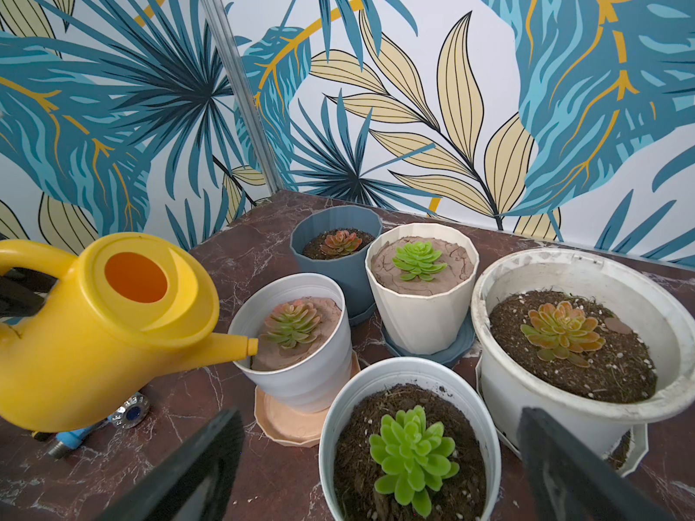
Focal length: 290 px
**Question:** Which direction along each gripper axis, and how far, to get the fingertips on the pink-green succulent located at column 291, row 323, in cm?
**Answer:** left: 10; down: 12; forward: 20

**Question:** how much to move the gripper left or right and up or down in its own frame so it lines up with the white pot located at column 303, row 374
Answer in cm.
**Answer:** left: 8; down: 14

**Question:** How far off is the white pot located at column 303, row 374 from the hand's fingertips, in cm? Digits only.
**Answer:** 22

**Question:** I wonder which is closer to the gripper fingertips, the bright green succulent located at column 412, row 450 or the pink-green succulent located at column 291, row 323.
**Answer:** bright green succulent

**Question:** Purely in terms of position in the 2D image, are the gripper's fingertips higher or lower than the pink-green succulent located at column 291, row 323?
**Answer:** lower

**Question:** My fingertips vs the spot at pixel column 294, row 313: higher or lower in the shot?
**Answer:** lower

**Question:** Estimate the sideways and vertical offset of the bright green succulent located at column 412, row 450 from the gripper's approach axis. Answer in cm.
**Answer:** right: 2; down: 12

